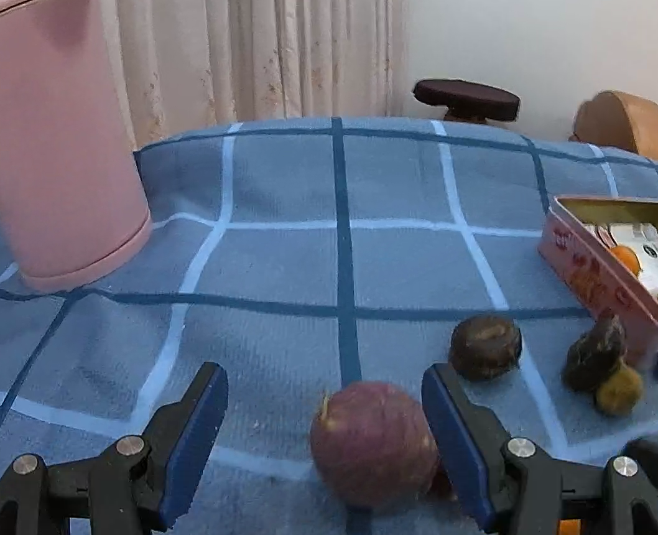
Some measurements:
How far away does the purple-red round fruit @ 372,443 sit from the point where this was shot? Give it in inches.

approximately 4.6 inches

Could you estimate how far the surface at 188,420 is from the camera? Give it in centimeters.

approximately 8.4 centimeters

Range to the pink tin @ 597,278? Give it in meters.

approximately 0.219 meters

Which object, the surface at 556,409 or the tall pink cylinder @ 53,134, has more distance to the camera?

the tall pink cylinder @ 53,134

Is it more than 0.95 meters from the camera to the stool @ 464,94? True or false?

true

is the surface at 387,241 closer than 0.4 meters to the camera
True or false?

true

